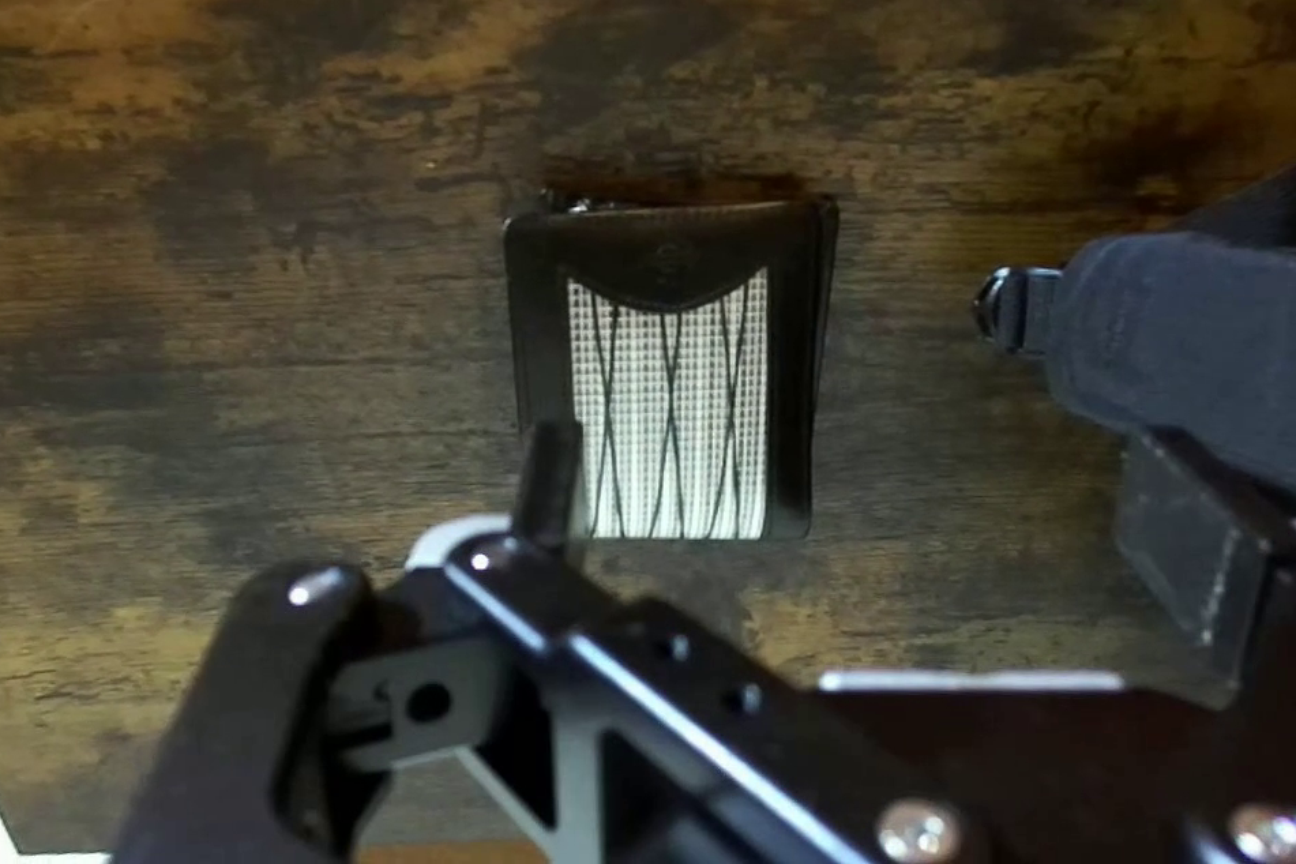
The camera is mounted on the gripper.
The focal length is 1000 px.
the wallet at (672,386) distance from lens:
11.8 in
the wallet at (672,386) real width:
3.7 in
